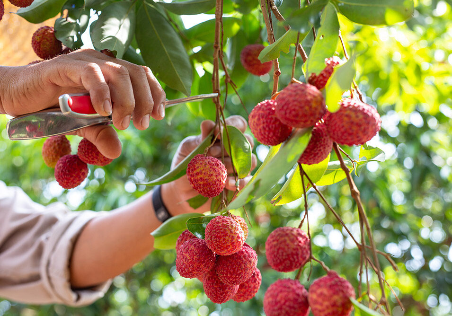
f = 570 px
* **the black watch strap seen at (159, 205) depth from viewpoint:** 787 millimeters
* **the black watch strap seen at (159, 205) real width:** 15 millimeters
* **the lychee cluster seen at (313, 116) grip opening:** 79 millimeters
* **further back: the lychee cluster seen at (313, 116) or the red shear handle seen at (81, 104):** the red shear handle
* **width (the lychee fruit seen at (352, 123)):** 33 millimeters
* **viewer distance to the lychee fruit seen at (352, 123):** 334 millimeters
